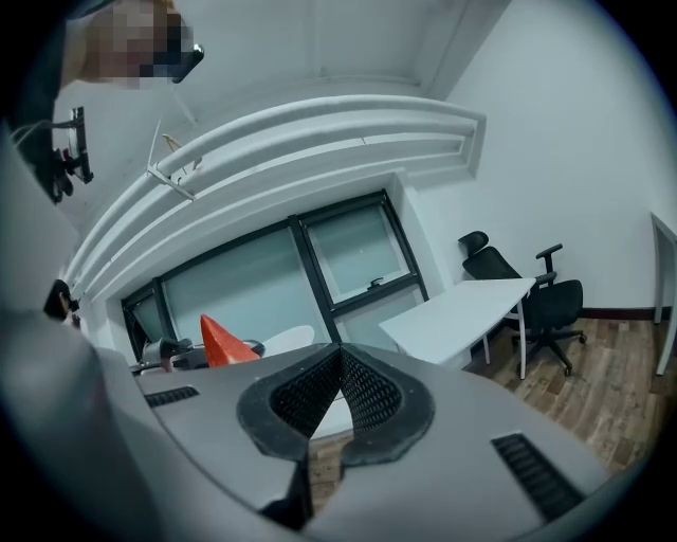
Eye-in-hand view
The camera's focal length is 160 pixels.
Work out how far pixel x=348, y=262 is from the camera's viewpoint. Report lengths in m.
1.381

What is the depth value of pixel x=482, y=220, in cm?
120.7

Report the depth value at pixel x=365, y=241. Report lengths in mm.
1408

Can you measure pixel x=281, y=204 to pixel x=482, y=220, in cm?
179.4

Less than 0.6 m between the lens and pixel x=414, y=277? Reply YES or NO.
NO

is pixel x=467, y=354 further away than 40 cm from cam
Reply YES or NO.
YES

